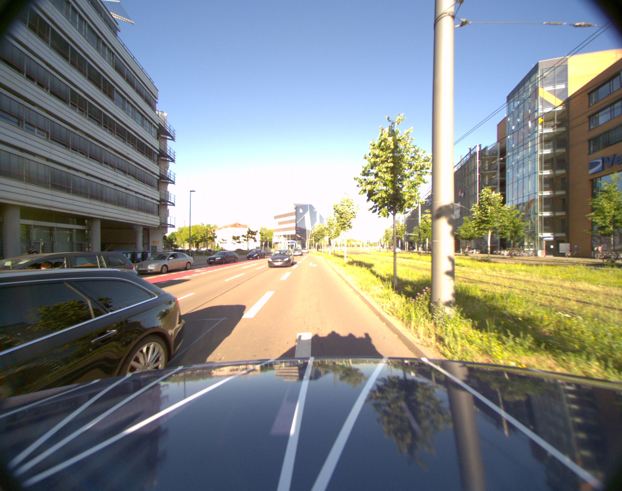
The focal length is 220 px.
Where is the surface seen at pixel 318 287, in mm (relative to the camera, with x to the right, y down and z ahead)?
(237, 1622, 8895)

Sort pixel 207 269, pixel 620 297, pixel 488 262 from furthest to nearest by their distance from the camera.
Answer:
pixel 488 262
pixel 207 269
pixel 620 297

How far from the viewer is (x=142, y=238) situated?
2555cm

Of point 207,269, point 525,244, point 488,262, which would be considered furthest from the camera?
point 525,244

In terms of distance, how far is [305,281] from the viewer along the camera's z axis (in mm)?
10760

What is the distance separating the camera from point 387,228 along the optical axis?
168 ft

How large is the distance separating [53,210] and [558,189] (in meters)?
59.4

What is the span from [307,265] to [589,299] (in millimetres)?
15770

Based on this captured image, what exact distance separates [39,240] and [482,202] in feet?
114

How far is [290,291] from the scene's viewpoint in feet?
27.8

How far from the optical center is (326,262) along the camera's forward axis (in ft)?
71.9

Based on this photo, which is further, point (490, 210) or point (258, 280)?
point (490, 210)

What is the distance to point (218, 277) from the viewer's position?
12861 mm

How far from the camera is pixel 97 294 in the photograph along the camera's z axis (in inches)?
83.1

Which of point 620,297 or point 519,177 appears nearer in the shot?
point 620,297

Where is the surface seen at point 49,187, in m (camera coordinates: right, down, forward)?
(-18.01, -4.15, 14.97)

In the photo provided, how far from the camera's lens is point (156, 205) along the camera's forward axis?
27.7m

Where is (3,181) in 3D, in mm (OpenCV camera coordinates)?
(-17637, -3783, 12499)

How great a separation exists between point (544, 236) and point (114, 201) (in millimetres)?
55203

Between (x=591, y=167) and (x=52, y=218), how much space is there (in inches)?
2281

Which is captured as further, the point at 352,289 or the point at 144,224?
the point at 144,224

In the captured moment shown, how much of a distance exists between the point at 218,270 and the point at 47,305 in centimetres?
1655

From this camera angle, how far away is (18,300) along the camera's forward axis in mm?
1556
